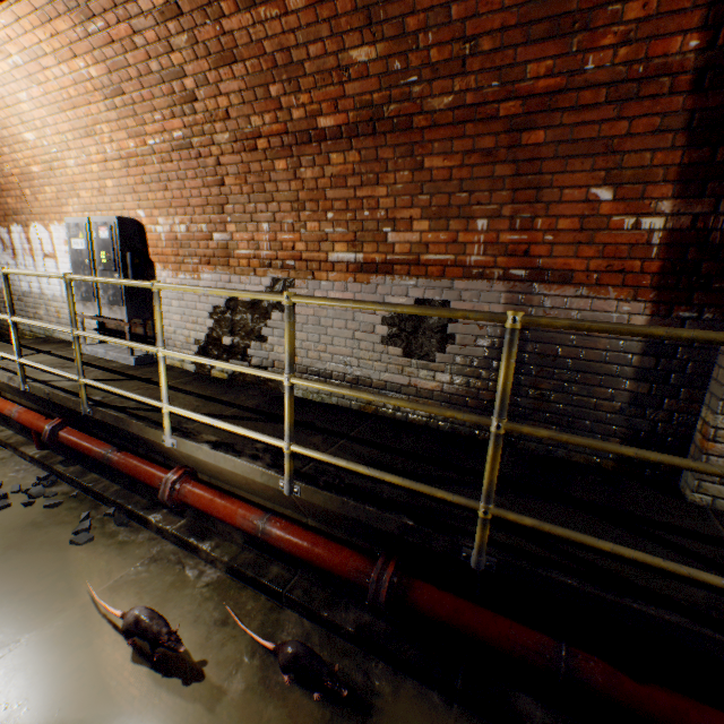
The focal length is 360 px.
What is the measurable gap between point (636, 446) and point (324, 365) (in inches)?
109

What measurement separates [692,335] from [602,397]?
156cm

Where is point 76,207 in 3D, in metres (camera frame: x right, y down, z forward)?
(-4.13, -2.23, 5.23)

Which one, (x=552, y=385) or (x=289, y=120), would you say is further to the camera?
(x=289, y=120)

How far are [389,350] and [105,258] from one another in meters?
4.02

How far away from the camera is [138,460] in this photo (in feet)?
11.3

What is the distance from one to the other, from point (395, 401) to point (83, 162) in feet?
17.9

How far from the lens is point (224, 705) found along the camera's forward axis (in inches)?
79.4

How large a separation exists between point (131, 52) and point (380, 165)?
2.59 m

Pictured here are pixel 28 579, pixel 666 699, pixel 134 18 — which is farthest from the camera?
pixel 134 18

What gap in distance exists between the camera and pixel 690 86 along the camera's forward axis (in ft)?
6.75

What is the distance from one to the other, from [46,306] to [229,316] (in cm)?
443

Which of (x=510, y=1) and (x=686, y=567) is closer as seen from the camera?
(x=686, y=567)

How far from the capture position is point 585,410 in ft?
9.17

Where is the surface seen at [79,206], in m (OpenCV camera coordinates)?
(-4.04, -2.23, 5.18)

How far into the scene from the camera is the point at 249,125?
11.1 ft

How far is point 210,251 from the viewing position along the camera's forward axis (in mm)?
4254

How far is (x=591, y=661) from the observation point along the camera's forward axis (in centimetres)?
182

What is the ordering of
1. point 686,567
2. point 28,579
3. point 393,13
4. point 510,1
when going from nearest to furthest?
point 686,567, point 510,1, point 393,13, point 28,579

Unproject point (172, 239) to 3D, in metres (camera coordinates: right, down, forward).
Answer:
(-2.36, -1.53, 4.50)

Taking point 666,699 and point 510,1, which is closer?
point 666,699

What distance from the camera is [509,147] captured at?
8.46 feet

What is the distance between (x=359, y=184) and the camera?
3.19 m
